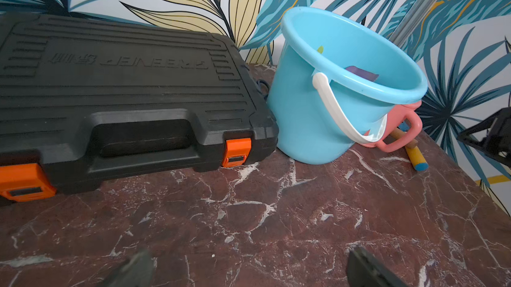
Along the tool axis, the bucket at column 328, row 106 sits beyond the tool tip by 0.167m.
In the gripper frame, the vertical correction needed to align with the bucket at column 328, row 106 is 0.014m up.
